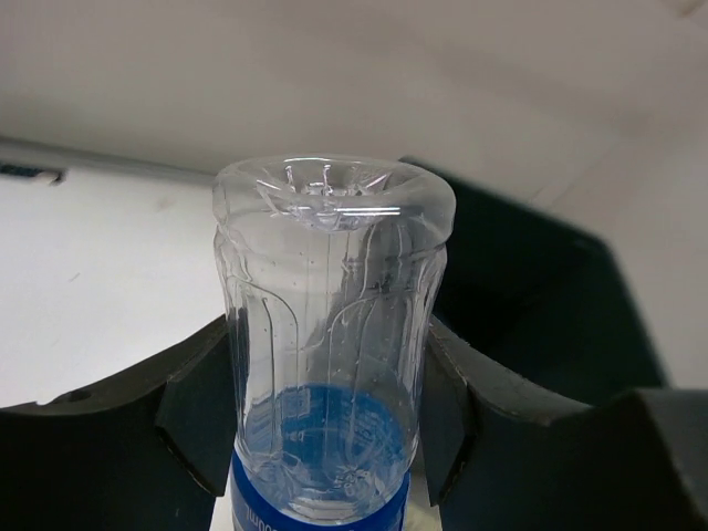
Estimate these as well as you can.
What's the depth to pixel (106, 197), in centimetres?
71.0 centimetres

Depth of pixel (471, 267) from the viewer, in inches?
24.1 inches

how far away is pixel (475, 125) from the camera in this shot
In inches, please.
34.0 inches

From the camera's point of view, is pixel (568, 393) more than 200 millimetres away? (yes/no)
yes

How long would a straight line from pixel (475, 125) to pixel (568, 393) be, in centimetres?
55.2 centimetres

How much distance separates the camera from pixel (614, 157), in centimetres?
94.5 centimetres

